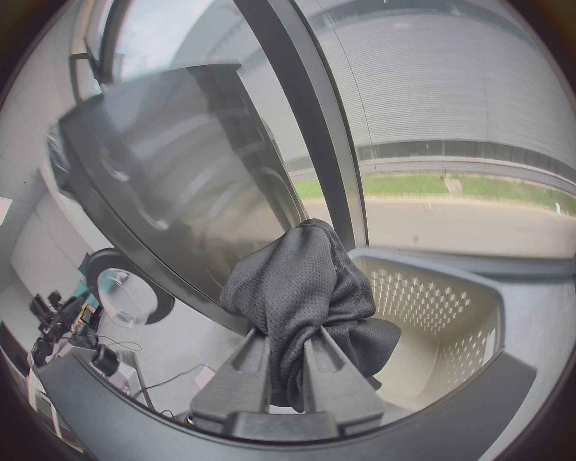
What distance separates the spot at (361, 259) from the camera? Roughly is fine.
about 0.30 m

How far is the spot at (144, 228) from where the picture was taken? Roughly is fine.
about 0.16 m

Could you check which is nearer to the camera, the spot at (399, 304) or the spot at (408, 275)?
the spot at (408, 275)

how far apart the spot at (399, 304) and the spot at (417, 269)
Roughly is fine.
about 0.13 m

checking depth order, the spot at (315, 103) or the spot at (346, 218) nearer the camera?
the spot at (315, 103)

